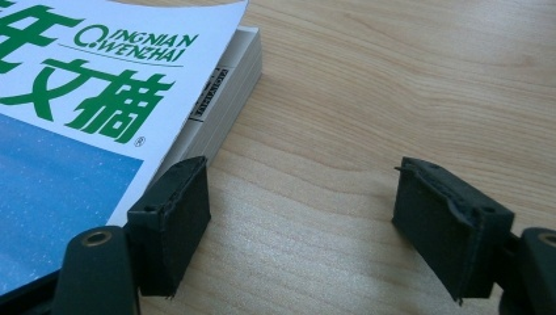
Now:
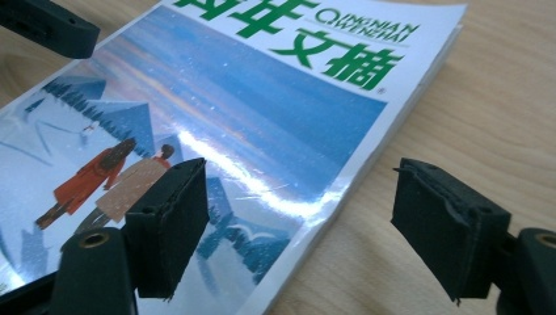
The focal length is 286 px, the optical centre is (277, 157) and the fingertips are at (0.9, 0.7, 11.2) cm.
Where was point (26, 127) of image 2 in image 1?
out of view
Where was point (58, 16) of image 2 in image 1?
out of view
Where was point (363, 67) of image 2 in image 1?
[125, 106]
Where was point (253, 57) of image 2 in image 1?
out of view
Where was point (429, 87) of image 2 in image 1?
[241, 110]
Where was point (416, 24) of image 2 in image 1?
[195, 33]
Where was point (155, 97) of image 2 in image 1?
out of view
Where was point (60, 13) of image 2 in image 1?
out of view
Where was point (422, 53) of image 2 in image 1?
[195, 74]
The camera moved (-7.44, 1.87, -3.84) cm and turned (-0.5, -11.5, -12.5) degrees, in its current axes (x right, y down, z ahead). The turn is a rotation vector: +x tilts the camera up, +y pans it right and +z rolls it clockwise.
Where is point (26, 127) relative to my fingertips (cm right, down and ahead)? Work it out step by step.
Match in image 1: out of view, so can't triangulate
Estimated depth ≈ 15.1 cm
Right of the camera = (x − centre x) × depth / focal length = (26 − 277) × 15.1 / 286 = -13.3 cm
Down from the camera = (y − centre y) × depth / focal length = (127 − 157) × 15.1 / 286 = -1.6 cm
Offset = (right, down, depth) − fingertips = (-13.3, -1.6, 15.1) − (0.9, 0.7, 11.2) = (-14.2, -2.3, 3.9) cm
Between the fingers? no
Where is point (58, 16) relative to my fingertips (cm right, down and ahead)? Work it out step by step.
Match in image 1: out of view, so can't triangulate
Estimated depth ≈ 13.7 cm
Right of the camera = (x − centre x) × depth / focal length = (58 − 277) × 13.7 / 286 = -10.5 cm
Down from the camera = (y − centre y) × depth / focal length = (16 − 157) × 13.7 / 286 = -6.8 cm
Offset = (right, down, depth) − fingertips = (-10.5, -6.8, 13.7) − (0.9, 0.7, 11.2) = (-11.4, -7.5, 2.5) cm
Between the fingers? no
